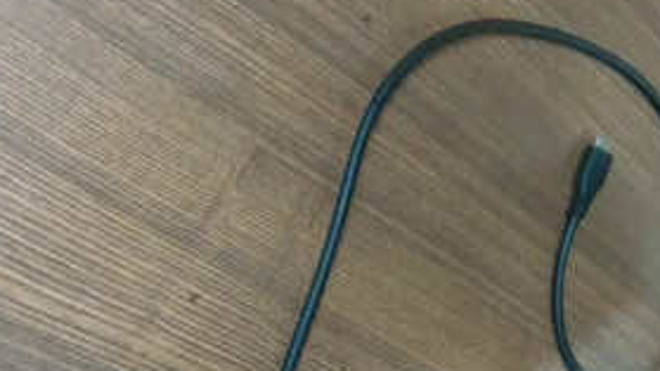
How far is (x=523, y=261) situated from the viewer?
37.4cm

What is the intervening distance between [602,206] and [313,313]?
176mm

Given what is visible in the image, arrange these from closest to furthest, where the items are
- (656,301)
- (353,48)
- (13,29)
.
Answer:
(13,29)
(353,48)
(656,301)

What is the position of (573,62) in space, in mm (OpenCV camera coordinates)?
(127, -64, 395)

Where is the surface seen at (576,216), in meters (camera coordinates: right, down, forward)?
(0.128, 0.016, 0.389)

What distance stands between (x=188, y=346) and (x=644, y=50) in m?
0.294

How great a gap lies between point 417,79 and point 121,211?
143 mm

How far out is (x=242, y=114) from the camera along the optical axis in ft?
1.029

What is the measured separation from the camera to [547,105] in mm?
385

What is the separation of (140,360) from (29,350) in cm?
3.8

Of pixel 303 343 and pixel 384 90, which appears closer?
pixel 303 343

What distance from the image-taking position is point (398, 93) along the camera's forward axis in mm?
347

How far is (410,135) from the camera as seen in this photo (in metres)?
0.348

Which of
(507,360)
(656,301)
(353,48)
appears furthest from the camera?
(656,301)

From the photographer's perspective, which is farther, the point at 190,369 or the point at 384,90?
the point at 384,90

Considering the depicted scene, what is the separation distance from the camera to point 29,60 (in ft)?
0.920

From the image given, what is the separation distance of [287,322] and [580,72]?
206mm

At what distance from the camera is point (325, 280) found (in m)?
0.324

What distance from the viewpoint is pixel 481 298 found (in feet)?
1.182

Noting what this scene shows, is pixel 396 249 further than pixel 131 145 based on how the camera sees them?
Yes

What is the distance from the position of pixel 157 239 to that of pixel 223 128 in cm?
5.1

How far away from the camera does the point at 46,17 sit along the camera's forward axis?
284mm

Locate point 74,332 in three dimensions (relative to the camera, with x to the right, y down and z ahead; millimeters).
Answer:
(-91, 53, 280)
